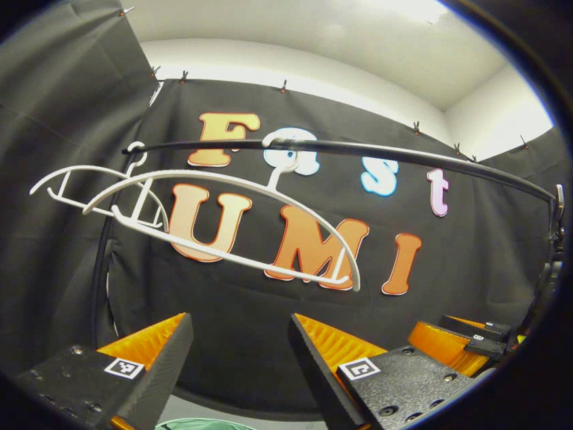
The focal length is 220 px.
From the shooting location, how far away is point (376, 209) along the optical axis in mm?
920

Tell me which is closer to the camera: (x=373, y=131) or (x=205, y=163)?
(x=205, y=163)

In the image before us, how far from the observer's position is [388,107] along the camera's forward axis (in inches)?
59.15

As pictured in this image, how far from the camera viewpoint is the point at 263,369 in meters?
0.743

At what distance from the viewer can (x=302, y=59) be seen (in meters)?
1.474

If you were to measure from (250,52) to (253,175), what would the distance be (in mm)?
1498

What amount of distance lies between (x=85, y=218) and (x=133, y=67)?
28.77 inches

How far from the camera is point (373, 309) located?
2.766 ft

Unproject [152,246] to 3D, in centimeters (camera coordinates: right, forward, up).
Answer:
(-53.9, 75.1, -15.1)

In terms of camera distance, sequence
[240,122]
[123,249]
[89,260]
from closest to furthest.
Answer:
[89,260] < [123,249] < [240,122]

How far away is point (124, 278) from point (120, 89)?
2.945ft

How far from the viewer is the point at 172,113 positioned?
2.891 feet

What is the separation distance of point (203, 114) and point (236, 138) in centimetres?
23.9

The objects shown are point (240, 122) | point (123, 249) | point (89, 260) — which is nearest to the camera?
point (89, 260)

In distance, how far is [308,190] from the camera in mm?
881

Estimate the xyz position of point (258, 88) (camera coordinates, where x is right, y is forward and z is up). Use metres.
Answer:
(-0.116, 0.959, 0.756)

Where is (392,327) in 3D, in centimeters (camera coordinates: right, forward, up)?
(55.0, 84.0, -60.8)

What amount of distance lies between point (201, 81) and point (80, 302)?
1.380m

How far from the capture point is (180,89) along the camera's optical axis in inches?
35.64

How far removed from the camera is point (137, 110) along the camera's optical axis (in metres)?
0.703

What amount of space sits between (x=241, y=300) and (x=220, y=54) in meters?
2.041

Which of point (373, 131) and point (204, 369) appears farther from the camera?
point (373, 131)
